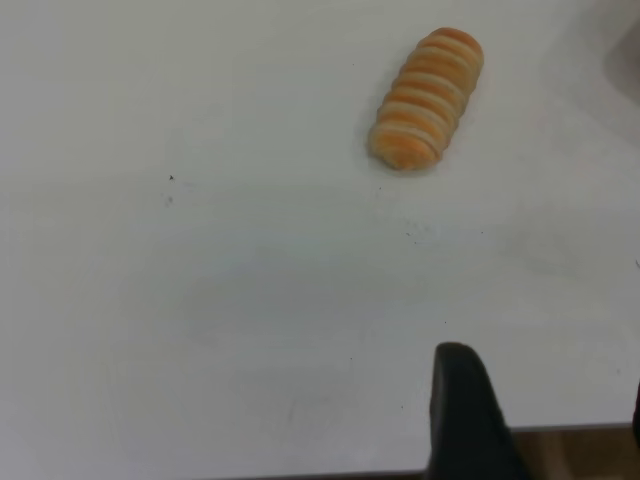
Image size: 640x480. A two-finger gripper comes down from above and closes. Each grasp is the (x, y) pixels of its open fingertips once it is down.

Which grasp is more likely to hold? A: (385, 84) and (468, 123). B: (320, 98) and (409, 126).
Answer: A

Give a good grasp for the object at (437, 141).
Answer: [[380, 86], [472, 123]]

